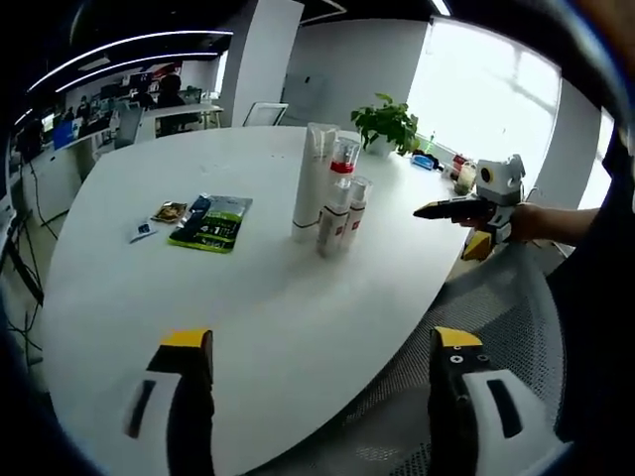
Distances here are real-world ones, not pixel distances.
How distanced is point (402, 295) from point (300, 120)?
3.557m

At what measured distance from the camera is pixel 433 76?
166.9 cm

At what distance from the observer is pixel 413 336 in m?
0.250

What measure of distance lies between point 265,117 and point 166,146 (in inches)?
30.62

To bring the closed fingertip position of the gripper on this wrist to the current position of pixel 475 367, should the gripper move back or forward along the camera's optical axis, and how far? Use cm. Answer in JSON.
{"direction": "back", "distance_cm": 6.6}

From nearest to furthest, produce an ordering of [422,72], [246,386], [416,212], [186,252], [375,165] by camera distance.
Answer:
1. [246,386]
2. [186,252]
3. [416,212]
4. [375,165]
5. [422,72]

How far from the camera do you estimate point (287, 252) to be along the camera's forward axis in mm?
319

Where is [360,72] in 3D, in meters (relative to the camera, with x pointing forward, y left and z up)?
(2.203, -0.539, 2.268)

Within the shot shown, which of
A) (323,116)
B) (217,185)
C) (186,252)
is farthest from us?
(323,116)

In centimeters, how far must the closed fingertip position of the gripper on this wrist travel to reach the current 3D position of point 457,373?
8.8

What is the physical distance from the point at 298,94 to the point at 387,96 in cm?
272.5

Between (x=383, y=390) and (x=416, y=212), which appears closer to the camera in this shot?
(x=383, y=390)

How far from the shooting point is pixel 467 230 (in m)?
0.563

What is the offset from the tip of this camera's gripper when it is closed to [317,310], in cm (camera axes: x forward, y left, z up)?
(12.4, 0.2, -4.1)

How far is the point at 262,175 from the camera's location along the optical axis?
0.523m

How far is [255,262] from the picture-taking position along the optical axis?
0.288m

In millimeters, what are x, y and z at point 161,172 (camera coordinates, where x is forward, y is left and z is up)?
(446, 457, 185)

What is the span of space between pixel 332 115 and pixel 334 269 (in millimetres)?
3068

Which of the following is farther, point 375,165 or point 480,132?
point 480,132

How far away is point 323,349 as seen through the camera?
20.9 centimetres

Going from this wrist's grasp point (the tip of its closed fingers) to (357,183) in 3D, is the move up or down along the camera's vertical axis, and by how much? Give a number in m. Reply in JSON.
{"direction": "up", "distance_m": 0.124}

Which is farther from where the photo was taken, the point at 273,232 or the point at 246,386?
the point at 273,232

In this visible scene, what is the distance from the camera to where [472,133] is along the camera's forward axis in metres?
1.655

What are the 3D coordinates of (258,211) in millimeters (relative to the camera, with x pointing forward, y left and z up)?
(388, 121, 48)

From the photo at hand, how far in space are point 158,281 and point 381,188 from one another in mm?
621

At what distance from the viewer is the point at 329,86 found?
2.569 meters

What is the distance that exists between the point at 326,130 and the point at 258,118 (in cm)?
117.7
